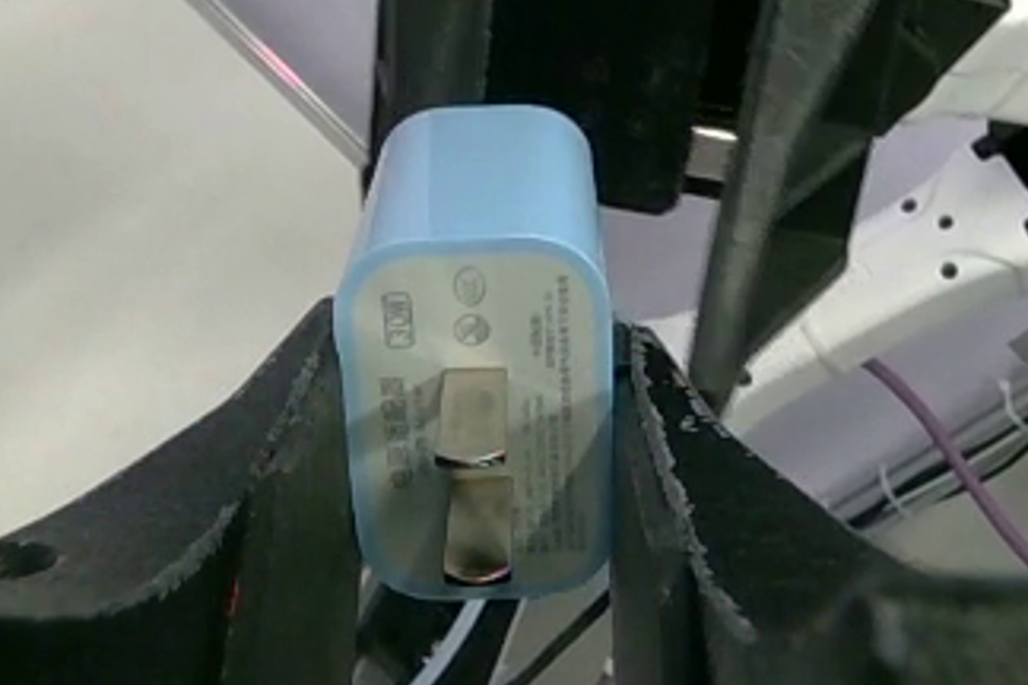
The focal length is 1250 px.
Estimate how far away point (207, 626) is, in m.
0.040
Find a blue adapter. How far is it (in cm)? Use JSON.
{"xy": [474, 299], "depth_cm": 12.4}
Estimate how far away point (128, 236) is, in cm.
62.9
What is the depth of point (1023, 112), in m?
0.420
